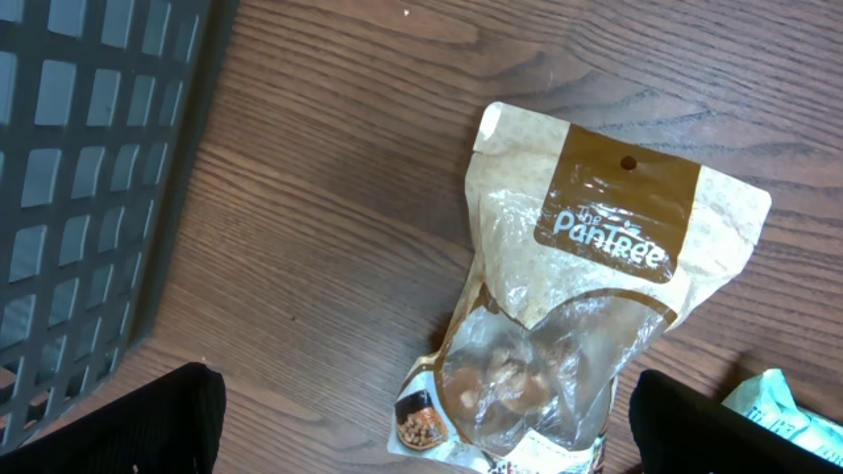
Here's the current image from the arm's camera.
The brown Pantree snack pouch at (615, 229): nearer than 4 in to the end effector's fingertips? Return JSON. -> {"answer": false}
